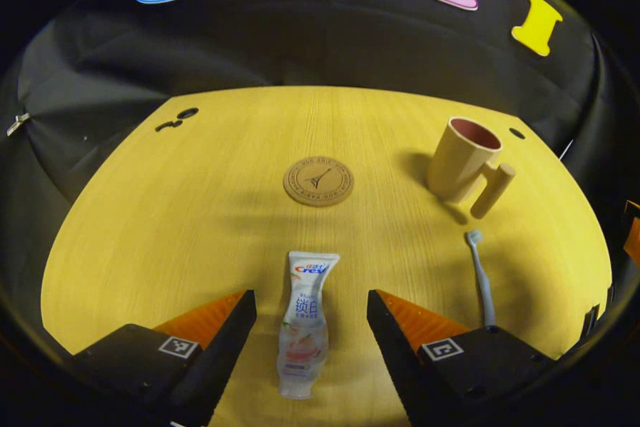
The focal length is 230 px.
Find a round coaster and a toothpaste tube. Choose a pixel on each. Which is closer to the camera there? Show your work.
Round coaster: at (317, 177), depth: about 29.7 cm
Toothpaste tube: at (304, 327), depth: about 15.1 cm
Depths: 15.1 < 29.7
Closer: toothpaste tube
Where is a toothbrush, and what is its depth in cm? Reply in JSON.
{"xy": [472, 236], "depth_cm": 23.1}
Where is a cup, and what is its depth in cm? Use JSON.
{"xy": [469, 147], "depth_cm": 20.8}
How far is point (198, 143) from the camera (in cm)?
34.9
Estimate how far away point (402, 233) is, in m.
0.243
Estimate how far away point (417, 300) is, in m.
0.188
